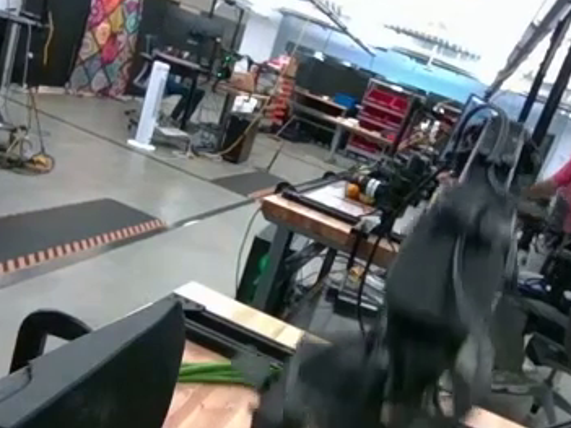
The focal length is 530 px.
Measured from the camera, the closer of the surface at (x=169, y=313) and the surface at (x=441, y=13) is the surface at (x=169, y=313).
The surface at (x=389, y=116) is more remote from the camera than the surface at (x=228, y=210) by 100 centimeters.
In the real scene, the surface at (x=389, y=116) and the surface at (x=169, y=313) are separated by 546 centimeters, point to point.
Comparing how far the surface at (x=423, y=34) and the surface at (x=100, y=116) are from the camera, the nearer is the surface at (x=423, y=34).
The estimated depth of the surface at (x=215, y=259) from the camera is 337 centimeters.
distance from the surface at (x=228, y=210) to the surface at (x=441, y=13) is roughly 280 centimeters
